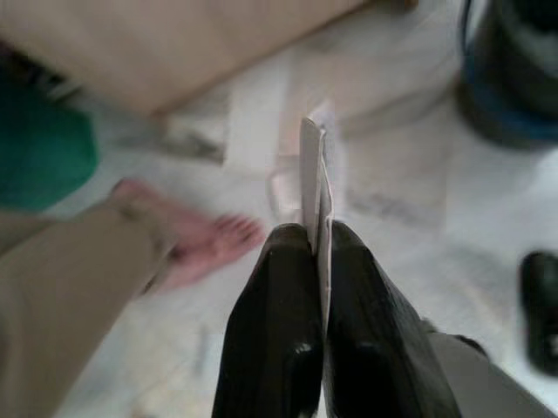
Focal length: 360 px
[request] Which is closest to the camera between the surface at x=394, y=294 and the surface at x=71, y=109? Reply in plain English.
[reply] The surface at x=394, y=294.
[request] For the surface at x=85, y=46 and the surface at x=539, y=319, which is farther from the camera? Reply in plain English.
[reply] The more distant is the surface at x=539, y=319.
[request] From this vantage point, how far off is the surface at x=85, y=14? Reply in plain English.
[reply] The depth is 408 mm.
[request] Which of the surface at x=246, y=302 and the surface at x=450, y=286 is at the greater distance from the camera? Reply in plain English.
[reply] The surface at x=450, y=286 is farther.
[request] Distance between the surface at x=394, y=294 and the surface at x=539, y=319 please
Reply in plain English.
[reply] Looks like 633 mm.
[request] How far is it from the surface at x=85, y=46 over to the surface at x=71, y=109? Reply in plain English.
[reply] 479 mm or so.
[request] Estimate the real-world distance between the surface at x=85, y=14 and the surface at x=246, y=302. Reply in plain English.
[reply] Roughly 477 mm.
